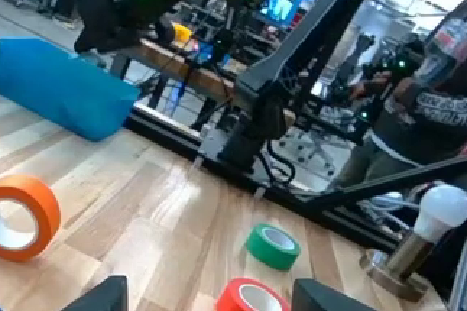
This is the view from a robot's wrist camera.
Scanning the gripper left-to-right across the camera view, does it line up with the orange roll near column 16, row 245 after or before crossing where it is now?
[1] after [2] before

[2]

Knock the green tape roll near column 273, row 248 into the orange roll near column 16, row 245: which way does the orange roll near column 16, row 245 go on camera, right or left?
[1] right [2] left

[2]

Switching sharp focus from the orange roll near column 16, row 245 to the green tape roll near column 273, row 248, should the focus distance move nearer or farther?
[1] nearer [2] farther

[2]

